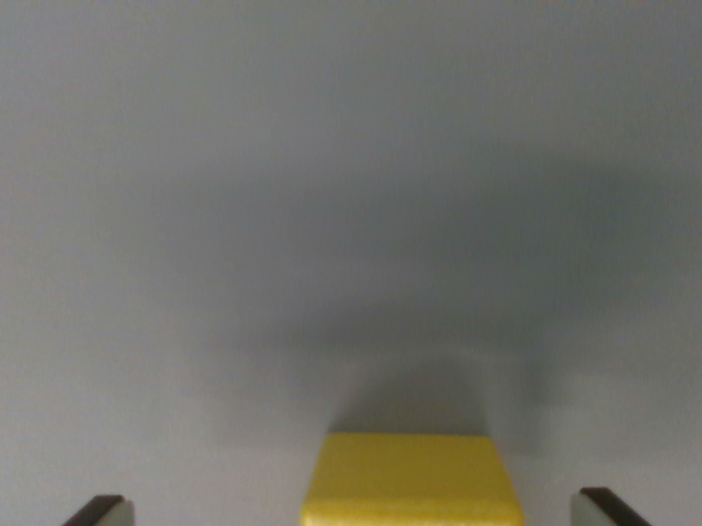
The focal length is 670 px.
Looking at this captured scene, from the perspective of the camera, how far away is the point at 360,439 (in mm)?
167

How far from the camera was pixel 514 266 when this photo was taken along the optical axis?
0.167 meters

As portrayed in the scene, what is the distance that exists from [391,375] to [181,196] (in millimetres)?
70

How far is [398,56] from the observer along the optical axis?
0.533 feet

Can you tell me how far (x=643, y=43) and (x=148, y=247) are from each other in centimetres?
13.0

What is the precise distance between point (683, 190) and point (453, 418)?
7.9 centimetres

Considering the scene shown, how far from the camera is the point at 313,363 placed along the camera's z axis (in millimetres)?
172

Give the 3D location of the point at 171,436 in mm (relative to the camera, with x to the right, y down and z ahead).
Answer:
(-48, 44, 176)

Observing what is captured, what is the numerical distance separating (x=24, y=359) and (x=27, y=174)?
0.048 m

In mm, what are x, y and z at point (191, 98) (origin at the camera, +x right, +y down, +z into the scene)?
(-41, -43, 166)

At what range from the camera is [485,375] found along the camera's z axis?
170mm

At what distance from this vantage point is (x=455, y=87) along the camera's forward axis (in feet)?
0.533

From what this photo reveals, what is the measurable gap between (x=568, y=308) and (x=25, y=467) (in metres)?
0.147

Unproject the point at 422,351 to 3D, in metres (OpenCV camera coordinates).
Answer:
(0.017, 0.021, 0.170)

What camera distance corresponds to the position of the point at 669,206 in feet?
0.535

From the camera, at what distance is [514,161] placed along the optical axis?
16.4cm

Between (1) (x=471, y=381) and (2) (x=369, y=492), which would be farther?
(1) (x=471, y=381)

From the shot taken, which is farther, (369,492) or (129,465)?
(129,465)

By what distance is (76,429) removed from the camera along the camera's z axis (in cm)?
17.8

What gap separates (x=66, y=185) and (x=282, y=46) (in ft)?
0.212
